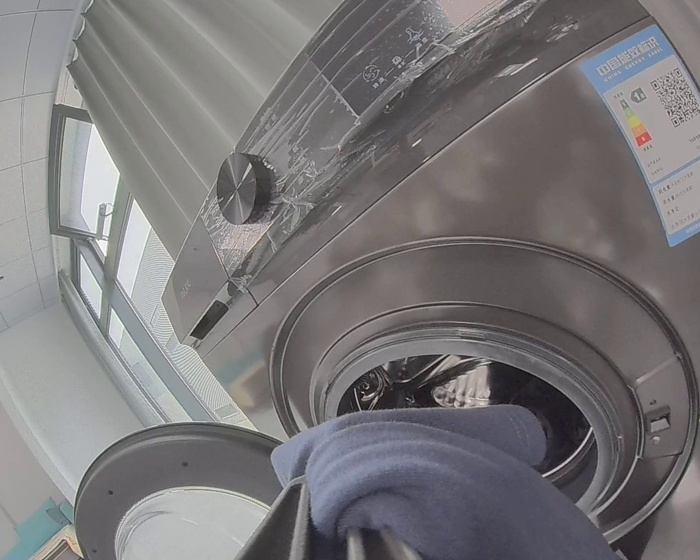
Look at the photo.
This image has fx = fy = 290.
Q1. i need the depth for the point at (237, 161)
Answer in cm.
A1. It's about 21.5cm away.

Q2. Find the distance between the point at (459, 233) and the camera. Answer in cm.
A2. The camera is 17.8cm from the point at (459, 233).

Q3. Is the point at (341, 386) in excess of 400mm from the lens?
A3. No.

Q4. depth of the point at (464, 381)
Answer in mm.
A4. Around 549mm.

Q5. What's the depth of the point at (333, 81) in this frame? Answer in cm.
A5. It's roughly 17.2cm from the lens.

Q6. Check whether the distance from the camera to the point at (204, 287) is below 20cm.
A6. No.

